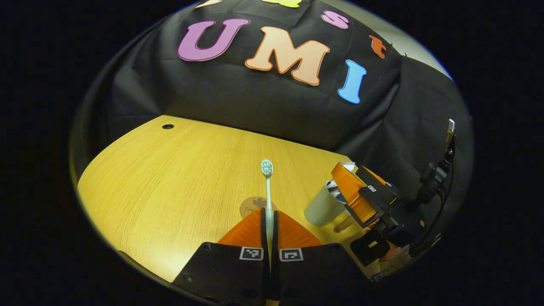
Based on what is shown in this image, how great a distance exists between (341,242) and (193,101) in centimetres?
75.9

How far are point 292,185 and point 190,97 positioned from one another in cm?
56.9

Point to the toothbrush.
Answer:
(267, 187)

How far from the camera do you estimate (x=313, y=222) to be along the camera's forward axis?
0.856 ft

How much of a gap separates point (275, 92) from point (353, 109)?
0.453 metres

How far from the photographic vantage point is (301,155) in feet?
1.882

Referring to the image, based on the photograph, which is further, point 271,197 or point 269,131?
point 269,131

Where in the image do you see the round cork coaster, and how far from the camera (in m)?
[251, 206], 0.261 m

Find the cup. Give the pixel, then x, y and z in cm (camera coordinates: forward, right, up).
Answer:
[320, 208], at (24.7, 9.9, -12.1)

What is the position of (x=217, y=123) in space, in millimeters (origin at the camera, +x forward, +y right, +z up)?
(570, -245, 170)

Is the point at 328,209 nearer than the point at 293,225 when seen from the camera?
No

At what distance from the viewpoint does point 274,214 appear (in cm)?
12.9

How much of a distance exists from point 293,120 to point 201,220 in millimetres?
581

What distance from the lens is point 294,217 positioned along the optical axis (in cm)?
26.9

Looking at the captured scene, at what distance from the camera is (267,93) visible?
0.527m

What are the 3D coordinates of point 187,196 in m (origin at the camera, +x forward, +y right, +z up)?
(0.222, -0.168, -0.092)

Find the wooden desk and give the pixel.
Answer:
(170, 182)

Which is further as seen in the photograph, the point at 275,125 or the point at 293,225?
the point at 275,125

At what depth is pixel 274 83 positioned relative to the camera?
1.653 feet

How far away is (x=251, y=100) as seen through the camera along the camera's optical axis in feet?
1.746

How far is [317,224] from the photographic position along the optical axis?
26.0 cm
